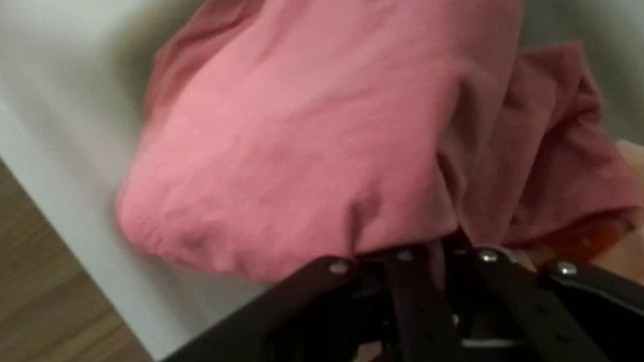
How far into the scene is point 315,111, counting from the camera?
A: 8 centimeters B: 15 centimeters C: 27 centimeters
B: 15 centimeters
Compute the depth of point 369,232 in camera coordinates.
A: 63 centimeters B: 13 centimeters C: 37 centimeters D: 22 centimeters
B: 13 centimeters
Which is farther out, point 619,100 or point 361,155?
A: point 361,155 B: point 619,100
B: point 619,100
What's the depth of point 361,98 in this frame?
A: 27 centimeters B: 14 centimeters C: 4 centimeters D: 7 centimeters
B: 14 centimeters
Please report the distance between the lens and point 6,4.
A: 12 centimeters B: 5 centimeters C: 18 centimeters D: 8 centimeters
C: 18 centimeters
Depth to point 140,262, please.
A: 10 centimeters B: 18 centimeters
B: 18 centimeters
